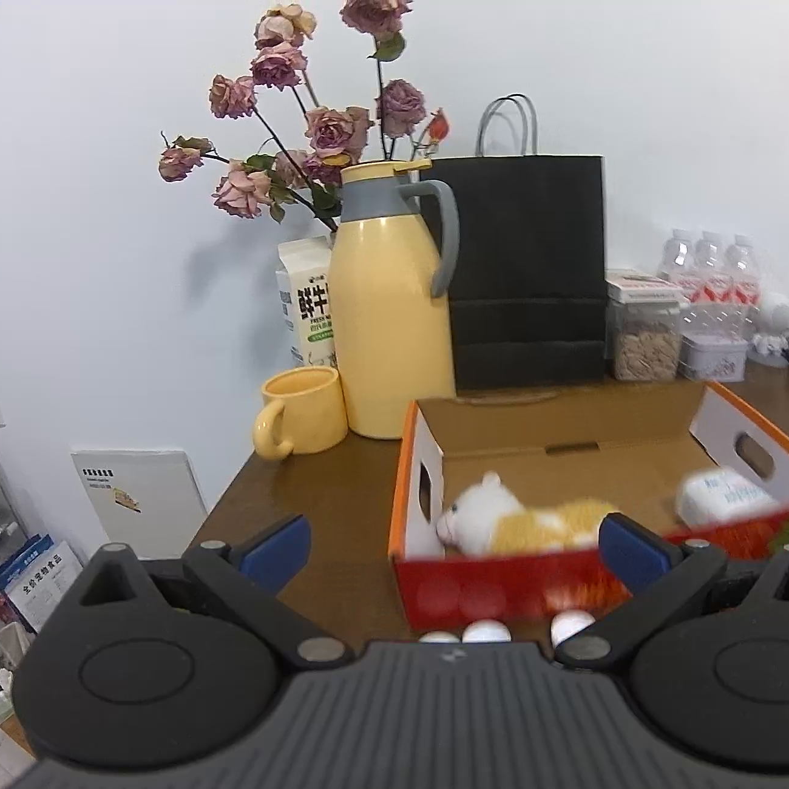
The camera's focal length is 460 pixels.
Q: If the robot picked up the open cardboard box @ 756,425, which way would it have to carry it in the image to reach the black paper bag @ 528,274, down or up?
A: Up
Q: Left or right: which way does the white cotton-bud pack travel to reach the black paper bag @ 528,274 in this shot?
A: Left
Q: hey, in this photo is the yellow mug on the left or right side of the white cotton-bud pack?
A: Left
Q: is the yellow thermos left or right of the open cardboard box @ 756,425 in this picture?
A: Left
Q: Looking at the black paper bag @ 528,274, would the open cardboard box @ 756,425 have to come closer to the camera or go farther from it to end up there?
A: Farther
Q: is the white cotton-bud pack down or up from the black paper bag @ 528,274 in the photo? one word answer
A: Down
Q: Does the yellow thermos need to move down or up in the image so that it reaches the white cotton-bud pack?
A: Down
